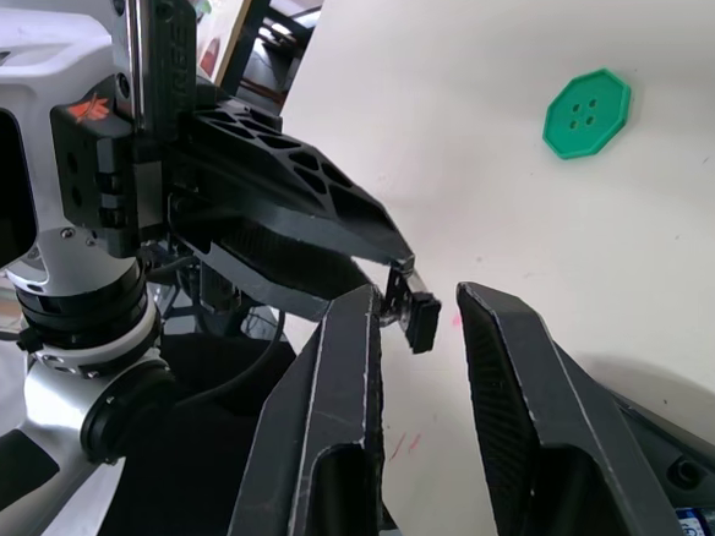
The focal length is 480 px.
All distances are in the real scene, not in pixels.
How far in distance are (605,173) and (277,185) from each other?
0.179 meters

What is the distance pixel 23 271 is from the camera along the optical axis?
0.233 metres

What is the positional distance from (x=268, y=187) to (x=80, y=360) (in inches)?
8.77

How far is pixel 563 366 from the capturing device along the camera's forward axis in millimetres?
67

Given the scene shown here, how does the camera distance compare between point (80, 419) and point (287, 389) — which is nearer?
point (287, 389)

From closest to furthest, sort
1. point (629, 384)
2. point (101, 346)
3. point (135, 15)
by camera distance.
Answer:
point (135, 15), point (629, 384), point (101, 346)

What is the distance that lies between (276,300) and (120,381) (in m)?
0.216

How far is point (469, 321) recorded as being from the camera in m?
0.094

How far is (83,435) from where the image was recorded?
28.7 centimetres

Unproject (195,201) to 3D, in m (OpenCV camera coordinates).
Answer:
(-0.045, -0.019, 0.134)

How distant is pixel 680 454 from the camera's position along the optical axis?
151mm

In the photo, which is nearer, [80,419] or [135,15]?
[135,15]

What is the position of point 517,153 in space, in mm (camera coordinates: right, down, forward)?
(93, -67, 277)

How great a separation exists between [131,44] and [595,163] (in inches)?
8.18

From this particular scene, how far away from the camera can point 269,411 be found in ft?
0.211

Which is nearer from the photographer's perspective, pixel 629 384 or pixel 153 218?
pixel 153 218

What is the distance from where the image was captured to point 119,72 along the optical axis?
0.402 ft

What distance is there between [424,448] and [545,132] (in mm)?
192

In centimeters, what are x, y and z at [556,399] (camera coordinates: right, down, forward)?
(2.6, 1.8, 6.3)

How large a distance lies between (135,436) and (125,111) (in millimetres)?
241

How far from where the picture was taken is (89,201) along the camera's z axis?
0.134m

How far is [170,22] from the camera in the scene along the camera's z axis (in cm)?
11.5

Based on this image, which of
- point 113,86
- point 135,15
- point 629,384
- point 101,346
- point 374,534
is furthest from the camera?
point 101,346
